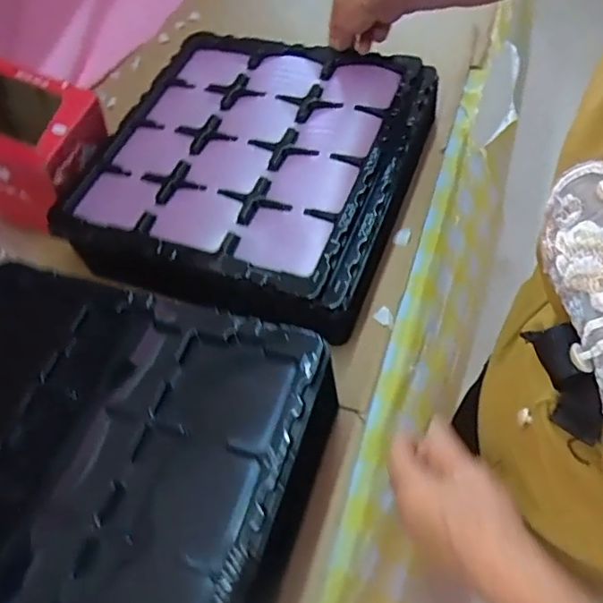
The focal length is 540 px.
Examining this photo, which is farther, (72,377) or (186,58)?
(186,58)

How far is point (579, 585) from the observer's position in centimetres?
28.0

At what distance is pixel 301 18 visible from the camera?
1149mm

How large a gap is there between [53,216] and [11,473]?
1.010 feet

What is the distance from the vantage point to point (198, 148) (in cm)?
64.2

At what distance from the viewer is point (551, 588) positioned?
283mm

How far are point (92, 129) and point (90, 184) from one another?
6.5cm

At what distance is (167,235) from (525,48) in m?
0.850

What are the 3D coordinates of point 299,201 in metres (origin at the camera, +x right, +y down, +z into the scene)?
(-0.002, -0.107, 0.580)

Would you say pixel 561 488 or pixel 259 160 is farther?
pixel 259 160

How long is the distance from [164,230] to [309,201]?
16.2 cm

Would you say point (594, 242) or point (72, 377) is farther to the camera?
point (72, 377)

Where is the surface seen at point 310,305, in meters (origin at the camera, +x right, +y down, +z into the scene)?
(0.009, 0.004, 0.512)

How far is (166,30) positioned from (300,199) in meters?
0.523

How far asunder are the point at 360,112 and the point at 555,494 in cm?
47.4

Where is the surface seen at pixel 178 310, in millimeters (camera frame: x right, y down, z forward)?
(-108, 8, 473)

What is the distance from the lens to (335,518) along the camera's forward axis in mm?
488

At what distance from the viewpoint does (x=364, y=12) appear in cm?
58.6

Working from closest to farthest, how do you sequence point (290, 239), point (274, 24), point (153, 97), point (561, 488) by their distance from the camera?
point (561, 488)
point (290, 239)
point (153, 97)
point (274, 24)

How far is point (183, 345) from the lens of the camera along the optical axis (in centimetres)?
44.2

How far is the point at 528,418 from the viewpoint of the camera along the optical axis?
0.312 metres

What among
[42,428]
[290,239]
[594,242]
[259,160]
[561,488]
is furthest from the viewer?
[259,160]

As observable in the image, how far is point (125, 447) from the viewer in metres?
0.422
